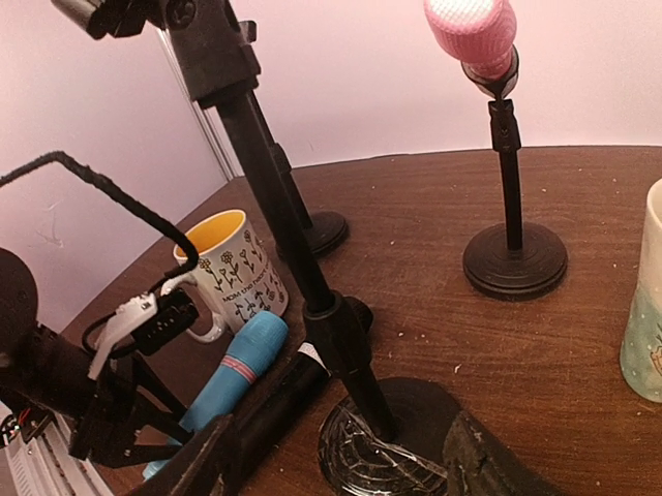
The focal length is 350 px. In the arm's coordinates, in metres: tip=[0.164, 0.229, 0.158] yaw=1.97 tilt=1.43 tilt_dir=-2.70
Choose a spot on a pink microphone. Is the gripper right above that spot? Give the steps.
Pink microphone: pixel (474, 31)
Spot straight below the gripper: below the image
Gap right in the image ≈ 0.091 m
Gap up in the image ≈ 0.102 m
Image right, in the arm's axes = (cos(yaw), sin(yaw)) = (cos(1.97), sin(1.97)) = (-0.389, 0.921)
Image up, in the arm's axes = (-sin(yaw), cos(yaw)) = (-0.921, -0.389)
Move = gap right * image right + gap up * image up = 0.091 * (-0.389, 0.921) + 0.102 * (-0.921, -0.389) = (-0.129, 0.044) m
New position = tip + move = (0.164, 0.229) + (-0.129, 0.044) = (0.035, 0.273) m
Length of the move = sqrt((-0.129)^2 + 0.044^2) = 0.136 m
Lined up (within 0.02 m)? 0.136 >= 0.02, so no
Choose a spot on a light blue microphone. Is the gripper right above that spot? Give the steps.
Light blue microphone: pixel (256, 345)
Spot straight below the gripper: below the image
Gap right in the image ≈ -0.122 m
Gap up in the image ≈ 0.166 m
Image right, in the arm's axes = (cos(yaw), sin(yaw)) = (cos(1.97), sin(1.97)) = (-0.389, 0.921)
Image up, in the arm's axes = (-sin(yaw), cos(yaw)) = (-0.921, -0.389)
Move = gap right * image right + gap up * image up = -0.122 * (-0.389, 0.921) + 0.166 * (-0.921, -0.389) = (-0.105, -0.177) m
New position = tip + move = (0.164, 0.229) + (-0.105, -0.177) = (0.059, 0.052) m
Length of the move = sqrt((-0.105)^2 + (-0.177)^2) = 0.206 m
Lined up (within 0.02 m)? 0.206 >= 0.02, so no
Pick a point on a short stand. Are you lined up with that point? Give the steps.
Short stand: pixel (515, 260)
Spot straight below the gripper: below the image
Gap right in the image ≈ 0.133 m
Gap up in the image ≈ 0.204 m
Image right, in the arm's axes = (cos(yaw), sin(yaw)) = (cos(1.97), sin(1.97)) = (-0.389, 0.921)
Image up, in the arm's axes = (-sin(yaw), cos(yaw)) = (-0.921, -0.389)
Move = gap right * image right + gap up * image up = 0.133 * (-0.389, 0.921) + 0.204 * (-0.921, -0.389) = (-0.240, 0.043) m
New position = tip + move = (0.164, 0.229) + (-0.240, 0.043) = (-0.076, 0.272) m
Length of the move = sqrt((-0.240)^2 + 0.043^2) = 0.244 m
Lined up (within 0.02 m)? 0.244 >= 0.02, so no
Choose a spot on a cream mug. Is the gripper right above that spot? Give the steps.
Cream mug: pixel (238, 283)
Spot straight below the gripper: below the image
Gap right in the image ≈ -0.131 m
Gap up in the image ≈ 0.216 m
Image right, in the arm's axes = (cos(yaw), sin(yaw)) = (cos(1.97), sin(1.97)) = (-0.389, 0.921)
Image up, in the arm's axes = (-sin(yaw), cos(yaw)) = (-0.921, -0.389)
Move = gap right * image right + gap up * image up = -0.131 * (-0.389, 0.921) + 0.216 * (-0.921, -0.389) = (-0.148, -0.205) m
New position = tip + move = (0.164, 0.229) + (-0.148, -0.205) = (0.016, 0.024) m
Length of the move = sqrt((-0.148)^2 + (-0.205)^2) = 0.253 m
Lined up (within 0.02 m)? 0.253 >= 0.02, so no
